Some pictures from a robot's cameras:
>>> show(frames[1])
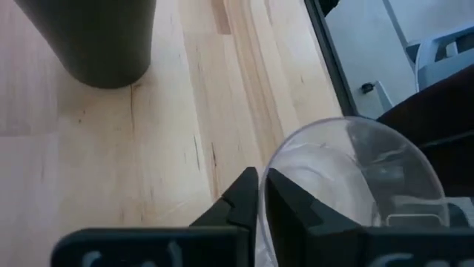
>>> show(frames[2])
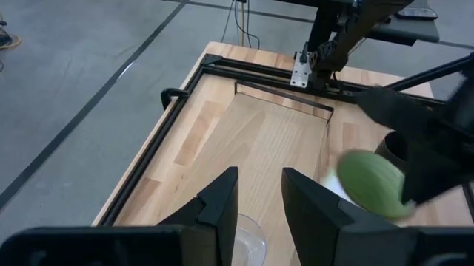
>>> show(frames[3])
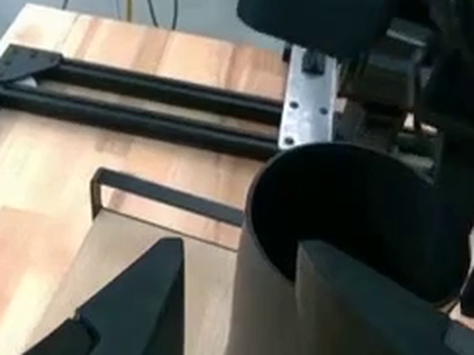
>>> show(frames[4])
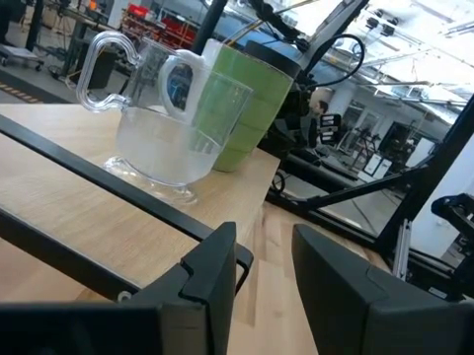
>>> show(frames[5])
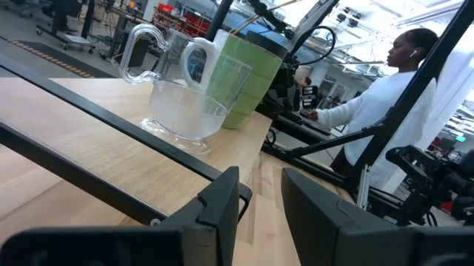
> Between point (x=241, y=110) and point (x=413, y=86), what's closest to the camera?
point (x=241, y=110)
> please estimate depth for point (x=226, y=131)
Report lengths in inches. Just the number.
12.8
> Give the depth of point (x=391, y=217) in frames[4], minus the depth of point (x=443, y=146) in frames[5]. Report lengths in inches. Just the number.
-115.0
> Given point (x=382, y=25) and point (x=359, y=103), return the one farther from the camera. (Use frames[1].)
point (x=382, y=25)
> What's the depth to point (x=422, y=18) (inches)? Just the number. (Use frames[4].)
155.4
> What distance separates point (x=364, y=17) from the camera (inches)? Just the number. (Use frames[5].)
158.0
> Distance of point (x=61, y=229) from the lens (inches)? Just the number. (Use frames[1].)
5.3
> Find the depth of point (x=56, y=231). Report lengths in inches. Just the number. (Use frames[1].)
5.3
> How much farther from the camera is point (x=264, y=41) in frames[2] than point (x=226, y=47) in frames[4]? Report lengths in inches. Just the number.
83.4
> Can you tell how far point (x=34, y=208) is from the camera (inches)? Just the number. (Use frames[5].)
8.6
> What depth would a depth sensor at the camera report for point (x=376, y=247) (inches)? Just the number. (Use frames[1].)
1.4
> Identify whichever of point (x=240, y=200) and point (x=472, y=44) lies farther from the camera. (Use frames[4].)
point (x=472, y=44)
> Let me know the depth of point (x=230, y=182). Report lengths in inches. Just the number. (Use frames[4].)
12.6
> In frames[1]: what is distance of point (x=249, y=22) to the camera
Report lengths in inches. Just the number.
9.2
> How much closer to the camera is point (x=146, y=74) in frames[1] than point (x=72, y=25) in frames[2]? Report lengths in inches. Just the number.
95.2
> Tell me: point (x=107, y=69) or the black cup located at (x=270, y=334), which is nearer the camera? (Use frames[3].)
black cup located at (x=270, y=334)
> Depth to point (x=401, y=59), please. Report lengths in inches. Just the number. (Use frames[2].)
86.3
